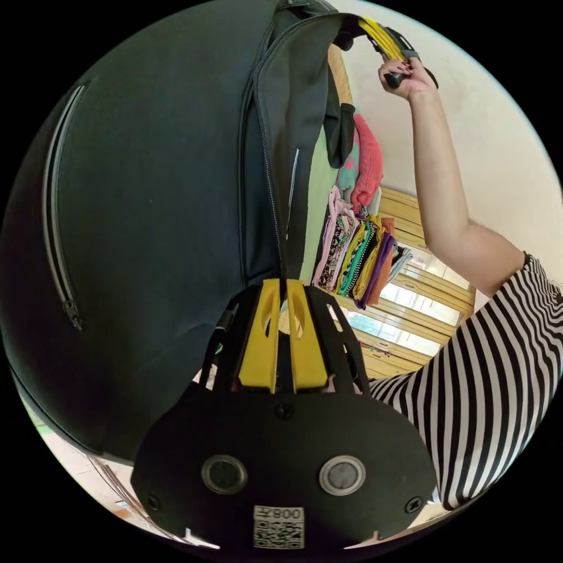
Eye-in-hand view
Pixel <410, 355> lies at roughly 1143 mm from the camera.
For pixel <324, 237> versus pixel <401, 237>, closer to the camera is pixel <324, 237>.
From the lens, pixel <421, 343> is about 1097 mm away.
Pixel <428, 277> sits 1003 mm from the camera.
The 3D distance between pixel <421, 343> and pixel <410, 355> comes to 146 mm.
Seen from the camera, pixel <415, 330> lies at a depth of 1104 mm.
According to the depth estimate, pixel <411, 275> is 1058 mm from the camera.
